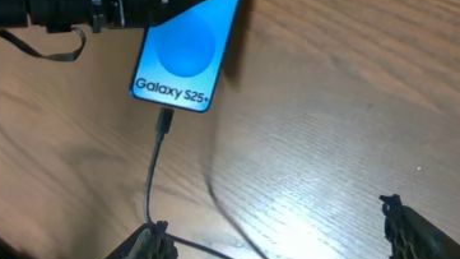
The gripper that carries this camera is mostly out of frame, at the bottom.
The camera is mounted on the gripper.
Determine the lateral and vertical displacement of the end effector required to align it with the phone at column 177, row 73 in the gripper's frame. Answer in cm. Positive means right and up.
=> [-7.6, -6.1]
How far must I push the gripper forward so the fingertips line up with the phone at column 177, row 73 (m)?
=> 0.265
